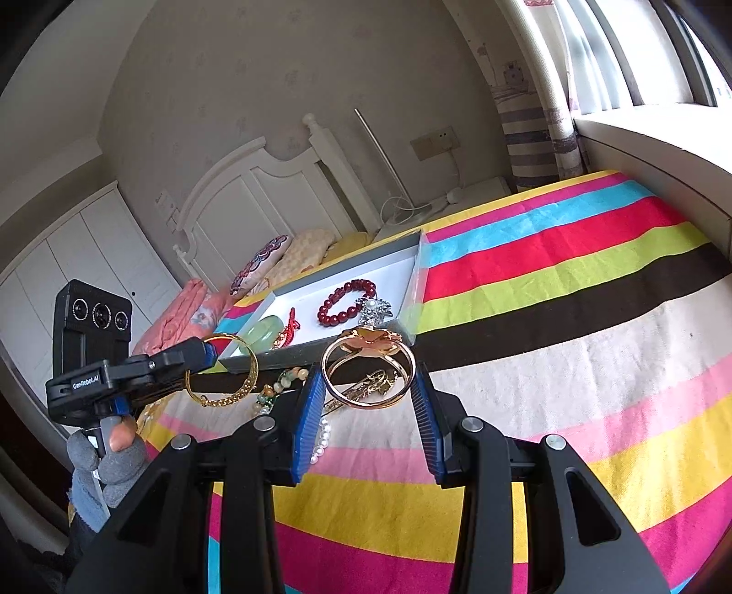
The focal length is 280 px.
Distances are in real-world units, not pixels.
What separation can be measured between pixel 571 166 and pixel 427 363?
18.24 inches

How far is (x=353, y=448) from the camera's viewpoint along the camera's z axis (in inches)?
6.88

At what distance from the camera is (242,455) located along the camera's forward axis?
6.3cm

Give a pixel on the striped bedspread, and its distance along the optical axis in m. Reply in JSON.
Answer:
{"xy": [572, 320], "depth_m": 0.156}

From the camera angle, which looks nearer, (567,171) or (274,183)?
(567,171)

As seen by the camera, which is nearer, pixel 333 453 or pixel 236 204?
pixel 333 453

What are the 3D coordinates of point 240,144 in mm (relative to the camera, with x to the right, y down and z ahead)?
(-627, -774, 1117)

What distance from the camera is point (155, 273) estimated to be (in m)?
1.897

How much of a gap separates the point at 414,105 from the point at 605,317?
100.1 centimetres

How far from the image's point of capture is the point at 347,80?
82.1cm

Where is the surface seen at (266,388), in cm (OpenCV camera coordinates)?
(-10.7, 9.1, 27.3)

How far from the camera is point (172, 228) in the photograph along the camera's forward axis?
1.666 metres

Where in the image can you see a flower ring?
[368, 366]

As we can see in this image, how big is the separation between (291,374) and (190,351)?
13.0 cm

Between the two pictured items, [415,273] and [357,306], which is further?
[357,306]

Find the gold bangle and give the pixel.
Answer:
(223, 371)

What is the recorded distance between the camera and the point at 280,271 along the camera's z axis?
104.3cm

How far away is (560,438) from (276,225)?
4.678ft

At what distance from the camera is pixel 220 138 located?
1119 mm

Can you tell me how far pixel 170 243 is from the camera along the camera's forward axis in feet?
5.861
